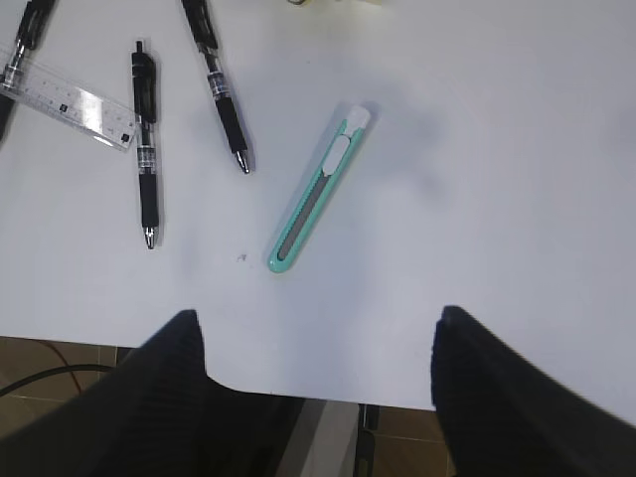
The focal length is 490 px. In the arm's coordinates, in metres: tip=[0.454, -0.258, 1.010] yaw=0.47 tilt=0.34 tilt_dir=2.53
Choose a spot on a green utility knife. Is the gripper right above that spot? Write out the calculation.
Green utility knife: at (348, 138)
Where the gripper would land: (362, 215)
Gap right in the image ≈ -0.009 m
Gap up in the image ≈ 0.053 m
Image right, in the arm's axes = (cos(yaw), sin(yaw)) = (cos(0.47), sin(0.47)) = (0.892, 0.453)
Image up, in the arm's axes = (-sin(yaw), cos(yaw)) = (-0.453, 0.892)
Move = gap right × image right + gap up × image up = -0.009 × (0.892, 0.453) + 0.053 × (-0.453, 0.892) = (-0.032, 0.043) m
Target = tip + move = (0.454, -0.258) + (-0.032, 0.043) = (0.422, -0.215) m
Length of the move = √((-0.032)² + 0.043²) = 0.054 m
Lined up (within 0.02 m)? 0.054 ≥ 0.02, so no
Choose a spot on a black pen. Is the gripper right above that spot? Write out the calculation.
Black pen: at (32, 39)
Where the gripper would land: (362, 215)
Gap right in the image ≈ -0.244 m
Gap up in the image ≈ 0.127 m
Image right, in the arm's axes = (cos(yaw), sin(yaw)) = (cos(0.47), sin(0.47)) = (0.892, 0.453)
Image up, in the arm's axes = (-sin(yaw), cos(yaw)) = (-0.453, 0.892)
Move = gap right × image right + gap up × image up = -0.244 × (0.892, 0.453) + 0.127 × (-0.453, 0.892) = (-0.275, 0.003) m
Target = tip + move = (0.454, -0.258) + (-0.275, 0.003) = (0.179, -0.255) m
Length of the move = √((-0.275)² + 0.003²) = 0.275 m
Lined up (within 0.02 m)? 0.275 ≥ 0.02, so no
